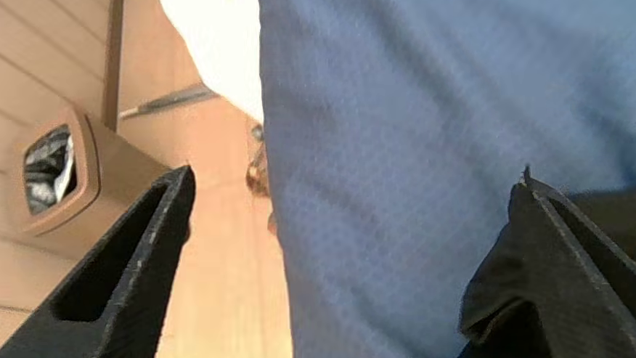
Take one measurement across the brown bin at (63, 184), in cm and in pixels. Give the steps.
Real size ≈ 26.4 cm
Endpoints: (19, 229), (115, 133)
Size in the image = √((115 − 19)² + (229 − 133)²) = 136 px
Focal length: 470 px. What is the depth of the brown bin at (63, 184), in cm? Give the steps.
Distance from the camera = focal length × real size ÷ size in the image = 470 × 26.4 ÷ 136 = 91.2 cm
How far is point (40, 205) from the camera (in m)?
0.90
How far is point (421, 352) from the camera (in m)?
0.24
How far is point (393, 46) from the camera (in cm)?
30.1
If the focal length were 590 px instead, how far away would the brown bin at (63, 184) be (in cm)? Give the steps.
Distance from the camera = focal length × real size ÷ size in the image = 590 × 26.4 ÷ 136 = 114.5 cm
